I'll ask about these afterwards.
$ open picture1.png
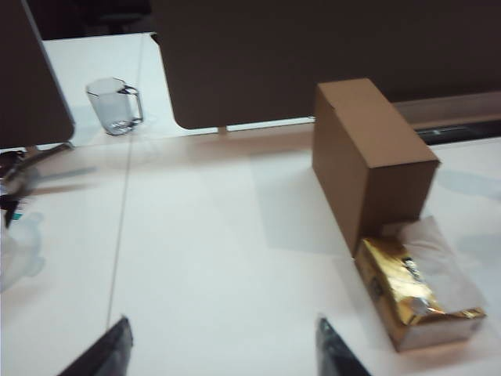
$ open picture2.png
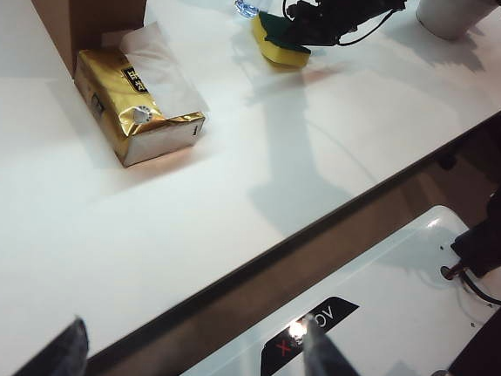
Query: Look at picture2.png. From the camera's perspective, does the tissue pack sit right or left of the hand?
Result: left
